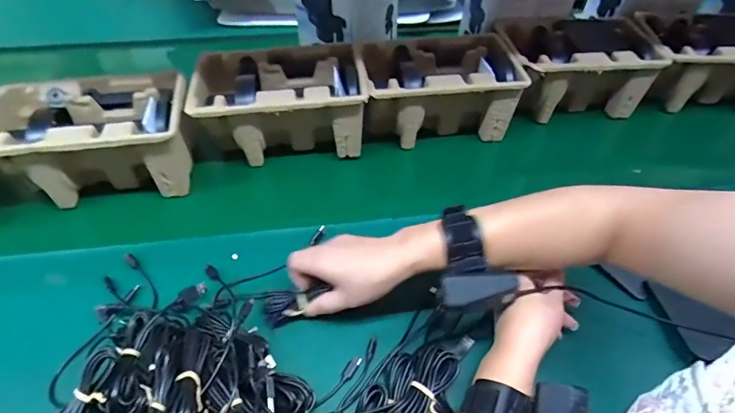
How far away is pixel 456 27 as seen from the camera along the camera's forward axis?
908mm

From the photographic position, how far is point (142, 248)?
20.45 inches

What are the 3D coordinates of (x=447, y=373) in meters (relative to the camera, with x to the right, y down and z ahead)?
(0.072, 0.151, 0.406)

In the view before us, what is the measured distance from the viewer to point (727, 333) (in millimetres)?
425

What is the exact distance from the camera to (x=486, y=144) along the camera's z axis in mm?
680

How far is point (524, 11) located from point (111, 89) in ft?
2.141

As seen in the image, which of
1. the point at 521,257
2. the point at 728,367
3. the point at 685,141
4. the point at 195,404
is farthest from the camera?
the point at 685,141

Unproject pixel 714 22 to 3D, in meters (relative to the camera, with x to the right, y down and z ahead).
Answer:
(0.555, -0.295, 0.719)

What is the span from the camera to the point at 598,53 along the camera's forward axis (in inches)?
25.43

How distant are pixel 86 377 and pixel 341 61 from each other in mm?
471

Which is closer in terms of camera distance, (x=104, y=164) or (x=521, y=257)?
(x=521, y=257)

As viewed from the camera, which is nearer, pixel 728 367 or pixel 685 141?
pixel 728 367

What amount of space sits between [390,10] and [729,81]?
1.810ft

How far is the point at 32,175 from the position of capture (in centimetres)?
52.0

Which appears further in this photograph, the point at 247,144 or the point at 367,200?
the point at 367,200

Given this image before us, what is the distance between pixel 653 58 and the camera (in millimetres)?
642

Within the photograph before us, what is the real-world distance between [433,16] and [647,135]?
1.484 feet

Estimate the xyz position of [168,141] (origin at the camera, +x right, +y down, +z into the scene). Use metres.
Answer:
(-0.231, -0.075, 0.521)

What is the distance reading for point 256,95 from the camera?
1.872 ft

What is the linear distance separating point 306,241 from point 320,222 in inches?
6.36

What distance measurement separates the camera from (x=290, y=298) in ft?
1.494

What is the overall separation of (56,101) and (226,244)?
0.289 meters

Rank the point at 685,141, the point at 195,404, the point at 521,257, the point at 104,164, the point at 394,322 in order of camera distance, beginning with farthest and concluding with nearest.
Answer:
the point at 685,141
the point at 104,164
the point at 394,322
the point at 521,257
the point at 195,404
